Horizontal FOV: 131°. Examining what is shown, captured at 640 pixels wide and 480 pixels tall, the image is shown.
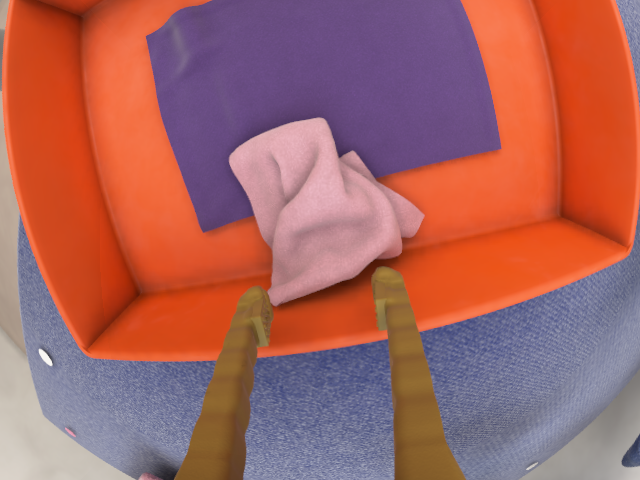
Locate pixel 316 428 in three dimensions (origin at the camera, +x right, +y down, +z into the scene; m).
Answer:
(-0.006, 0.348, 0.437)

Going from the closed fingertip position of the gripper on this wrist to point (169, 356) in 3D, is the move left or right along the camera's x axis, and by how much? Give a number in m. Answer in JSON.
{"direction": "left", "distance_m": 0.129}

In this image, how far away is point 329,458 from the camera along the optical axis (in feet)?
1.584

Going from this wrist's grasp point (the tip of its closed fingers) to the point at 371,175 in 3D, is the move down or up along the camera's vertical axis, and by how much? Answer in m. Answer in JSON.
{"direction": "up", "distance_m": 0.098}

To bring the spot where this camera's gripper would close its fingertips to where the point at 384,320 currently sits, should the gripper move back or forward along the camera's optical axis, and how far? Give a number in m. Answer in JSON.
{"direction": "back", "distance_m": 0.037}

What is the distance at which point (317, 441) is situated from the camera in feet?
1.492

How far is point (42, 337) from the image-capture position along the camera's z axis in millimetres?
395

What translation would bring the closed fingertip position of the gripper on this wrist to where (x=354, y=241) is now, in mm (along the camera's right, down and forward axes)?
(30, -34, 80)

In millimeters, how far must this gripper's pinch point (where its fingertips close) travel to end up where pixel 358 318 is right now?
53

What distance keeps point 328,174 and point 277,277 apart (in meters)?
0.120

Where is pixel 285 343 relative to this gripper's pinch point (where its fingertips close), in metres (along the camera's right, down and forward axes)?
(-0.026, 0.041, 0.026)

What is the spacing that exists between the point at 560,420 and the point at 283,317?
97.3 centimetres

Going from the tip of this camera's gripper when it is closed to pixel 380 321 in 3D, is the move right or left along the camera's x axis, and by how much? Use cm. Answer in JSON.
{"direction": "right", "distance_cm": 2.9}

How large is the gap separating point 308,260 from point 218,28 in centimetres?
25.9

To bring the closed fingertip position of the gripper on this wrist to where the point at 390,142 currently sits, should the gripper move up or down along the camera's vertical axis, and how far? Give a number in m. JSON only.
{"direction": "up", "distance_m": 0.133}

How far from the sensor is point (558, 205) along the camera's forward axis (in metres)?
0.286

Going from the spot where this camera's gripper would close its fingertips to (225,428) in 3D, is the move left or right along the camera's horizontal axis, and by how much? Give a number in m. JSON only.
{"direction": "left", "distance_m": 0.027}

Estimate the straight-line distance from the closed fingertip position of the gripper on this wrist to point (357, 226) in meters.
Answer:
0.099

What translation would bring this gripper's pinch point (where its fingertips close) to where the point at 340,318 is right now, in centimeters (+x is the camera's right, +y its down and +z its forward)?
(1.5, 2.6, 4.2)

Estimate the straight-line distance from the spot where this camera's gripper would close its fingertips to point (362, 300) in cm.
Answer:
7.1
